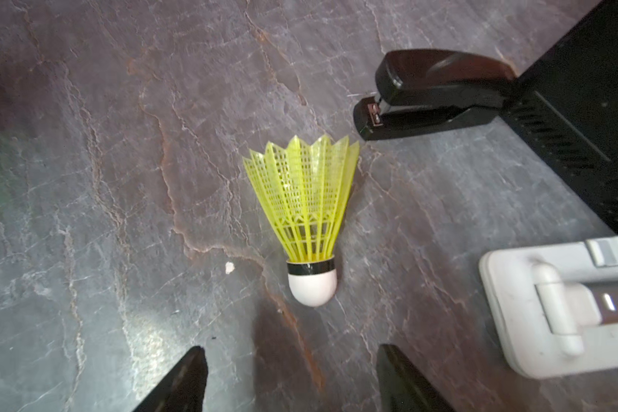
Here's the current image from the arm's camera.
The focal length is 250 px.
[INFO] tip-to-shuttlecock at pixel (x=303, y=216) offset: right by 0.5 centimetres, then up by 3.6 centimetres, then forward by 4.4 centimetres
[INFO] the stapler at pixel (x=437, y=94) depth value: 15.2 centimetres
[INFO] tool-frame planar TCP move to the stapler at pixel (x=437, y=94): right by 8.7 centimetres, then up by 8.3 centimetres
